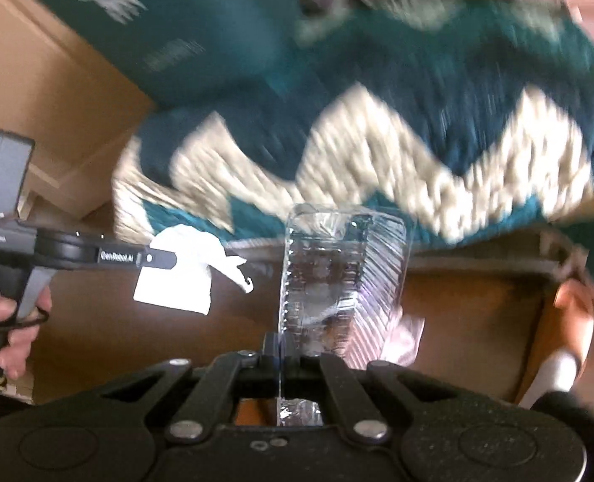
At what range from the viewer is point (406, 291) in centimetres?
51.5

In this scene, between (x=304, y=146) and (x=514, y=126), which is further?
(x=304, y=146)

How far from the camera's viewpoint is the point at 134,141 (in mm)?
337

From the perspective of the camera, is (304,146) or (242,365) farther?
(304,146)

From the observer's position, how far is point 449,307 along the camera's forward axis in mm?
472

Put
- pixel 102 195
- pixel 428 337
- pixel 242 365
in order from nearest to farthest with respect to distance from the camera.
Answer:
1. pixel 242 365
2. pixel 428 337
3. pixel 102 195

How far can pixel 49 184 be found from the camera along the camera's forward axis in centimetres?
87.6

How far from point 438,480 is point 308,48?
0.357 metres

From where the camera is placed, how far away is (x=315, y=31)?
12.13 inches

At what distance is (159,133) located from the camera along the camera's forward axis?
12.51 inches

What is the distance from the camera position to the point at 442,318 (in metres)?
0.470

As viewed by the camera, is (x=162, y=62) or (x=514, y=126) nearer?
(x=514, y=126)

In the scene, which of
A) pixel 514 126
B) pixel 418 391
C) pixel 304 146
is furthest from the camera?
pixel 304 146

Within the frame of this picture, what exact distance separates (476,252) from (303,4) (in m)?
0.411

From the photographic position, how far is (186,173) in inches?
11.35

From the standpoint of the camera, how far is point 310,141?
232 mm

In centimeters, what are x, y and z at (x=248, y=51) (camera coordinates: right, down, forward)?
(-4.4, -18.2, 25.5)

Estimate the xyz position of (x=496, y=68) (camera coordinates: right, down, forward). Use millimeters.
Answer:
(167, -146, 189)

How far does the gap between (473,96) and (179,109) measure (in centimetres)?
30.4

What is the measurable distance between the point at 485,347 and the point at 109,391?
0.521 m

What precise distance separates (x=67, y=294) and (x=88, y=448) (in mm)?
1250

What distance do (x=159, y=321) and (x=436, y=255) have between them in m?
0.633

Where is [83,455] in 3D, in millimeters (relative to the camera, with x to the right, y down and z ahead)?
(-38, 38, 36)
